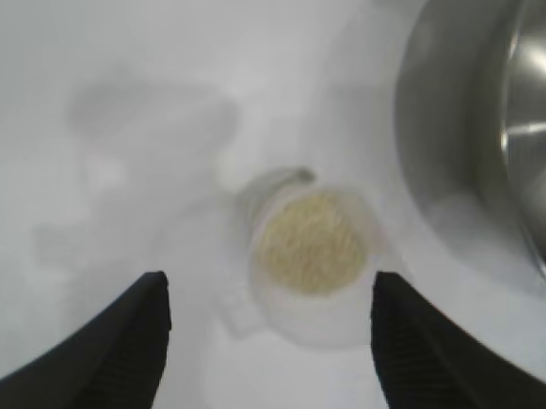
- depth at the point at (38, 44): 0.26 m
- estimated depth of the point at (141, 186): 0.27 m
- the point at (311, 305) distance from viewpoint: 0.28 m
